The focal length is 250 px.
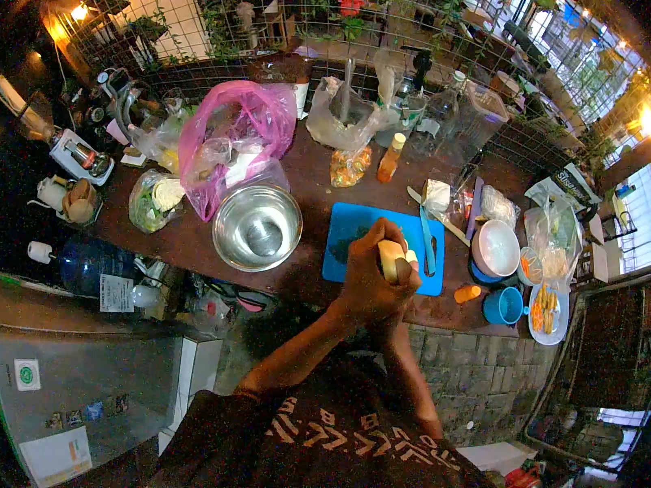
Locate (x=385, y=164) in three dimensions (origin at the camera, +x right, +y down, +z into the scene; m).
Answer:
(0.149, -0.197, 0.584)

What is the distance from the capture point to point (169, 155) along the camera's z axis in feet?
1.815

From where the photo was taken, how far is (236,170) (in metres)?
0.604

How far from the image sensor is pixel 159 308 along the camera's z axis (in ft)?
3.125

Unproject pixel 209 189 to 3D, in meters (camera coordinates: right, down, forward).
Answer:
(-0.290, -0.139, 0.570)

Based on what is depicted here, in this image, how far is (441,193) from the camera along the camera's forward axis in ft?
1.930

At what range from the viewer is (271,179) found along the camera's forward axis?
62.1 centimetres

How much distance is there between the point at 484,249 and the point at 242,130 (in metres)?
0.736

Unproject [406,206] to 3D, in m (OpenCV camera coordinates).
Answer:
(0.215, -0.101, 0.636)

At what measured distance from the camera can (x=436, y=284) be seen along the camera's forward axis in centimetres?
56.7

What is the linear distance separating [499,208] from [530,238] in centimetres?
17.2

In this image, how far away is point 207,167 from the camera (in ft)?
1.788

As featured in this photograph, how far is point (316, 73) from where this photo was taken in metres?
0.619

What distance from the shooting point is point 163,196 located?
56.3 centimetres
